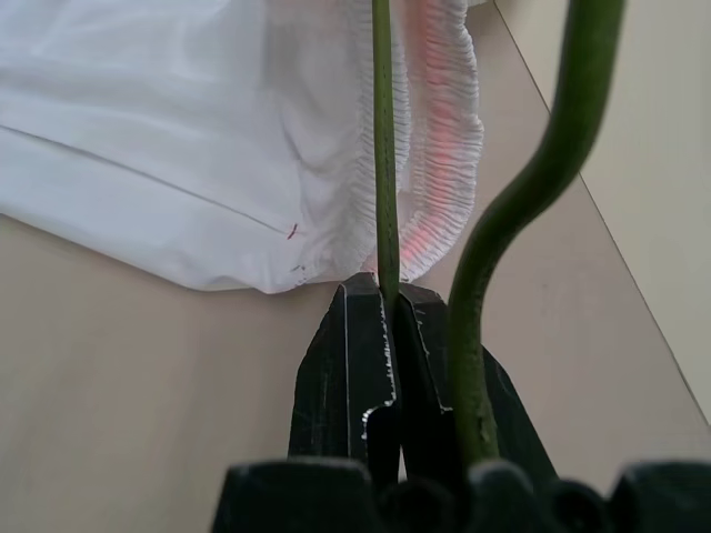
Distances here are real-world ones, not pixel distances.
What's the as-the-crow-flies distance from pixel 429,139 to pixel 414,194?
1.7cm
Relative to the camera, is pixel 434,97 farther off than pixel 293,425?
yep
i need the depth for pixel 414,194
13.1cm
